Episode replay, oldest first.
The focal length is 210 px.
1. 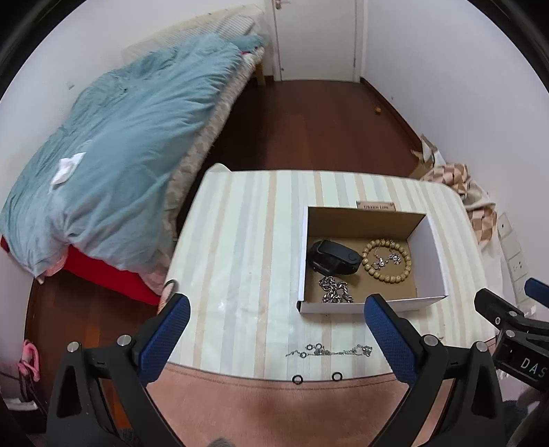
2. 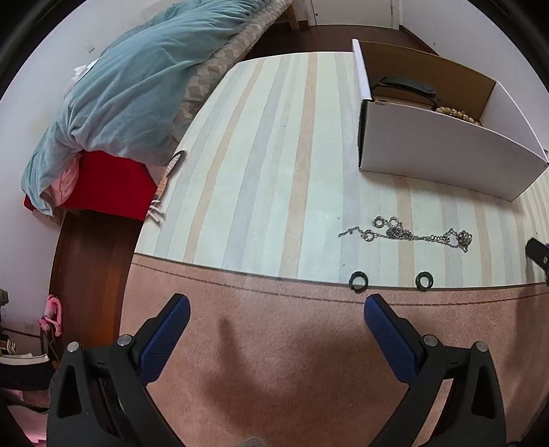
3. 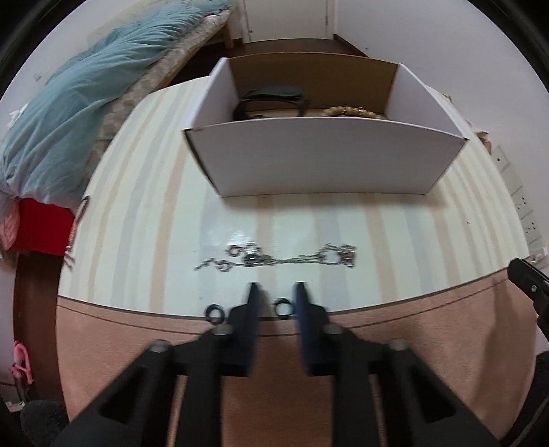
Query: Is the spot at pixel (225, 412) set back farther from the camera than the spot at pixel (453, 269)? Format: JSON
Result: {"estimate": false}
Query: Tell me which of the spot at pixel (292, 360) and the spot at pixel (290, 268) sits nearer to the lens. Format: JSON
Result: {"estimate": "spot at pixel (292, 360)"}
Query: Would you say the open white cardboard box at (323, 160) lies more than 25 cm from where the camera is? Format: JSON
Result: {"estimate": false}
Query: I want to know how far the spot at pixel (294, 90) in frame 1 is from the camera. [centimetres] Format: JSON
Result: {"estimate_cm": 171.5}
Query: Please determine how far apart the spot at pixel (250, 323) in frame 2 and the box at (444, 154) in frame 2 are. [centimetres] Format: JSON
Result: {"estimate_cm": 18.3}
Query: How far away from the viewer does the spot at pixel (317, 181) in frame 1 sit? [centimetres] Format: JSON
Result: {"estimate_cm": 38.3}
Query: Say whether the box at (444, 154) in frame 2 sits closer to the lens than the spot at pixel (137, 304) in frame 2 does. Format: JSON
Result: {"estimate": true}
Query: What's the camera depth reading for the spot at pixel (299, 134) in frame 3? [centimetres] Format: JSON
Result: {"estimate_cm": 10.7}
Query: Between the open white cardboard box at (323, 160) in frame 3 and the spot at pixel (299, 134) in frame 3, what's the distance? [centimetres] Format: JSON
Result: {"estimate_cm": 2.6}
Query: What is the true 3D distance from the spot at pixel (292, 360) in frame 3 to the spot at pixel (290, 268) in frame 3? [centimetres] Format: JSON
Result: {"estimate_cm": 5.9}
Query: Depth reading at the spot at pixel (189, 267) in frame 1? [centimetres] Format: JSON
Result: {"estimate_cm": 30.7}
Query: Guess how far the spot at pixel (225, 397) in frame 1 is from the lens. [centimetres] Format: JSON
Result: {"estimate_cm": 19.6}
